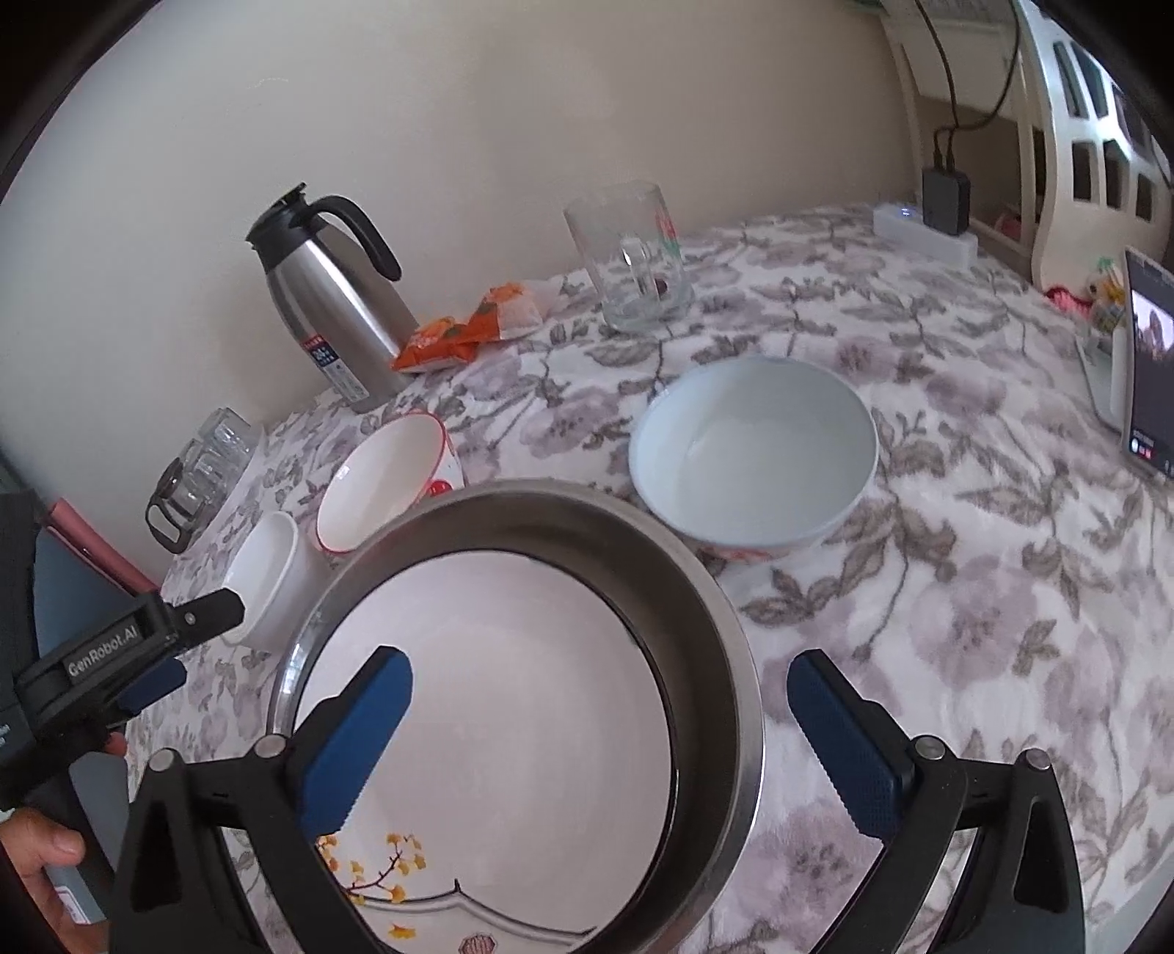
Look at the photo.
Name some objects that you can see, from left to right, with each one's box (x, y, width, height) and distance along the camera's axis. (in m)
white bowl: [222, 511, 109, 142], 0.327 m
stainless steel basin: [268, 481, 495, 473], 0.145 m
white plate: [298, 551, 376, 403], 0.150 m
white bowl with red rim: [315, 412, 150, 143], 0.317 m
orange snack packet: [392, 283, 166, 90], 0.398 m
clear glass mug: [564, 181, 130, 150], 0.291 m
white bowl: [629, 356, 249, 204], 0.218 m

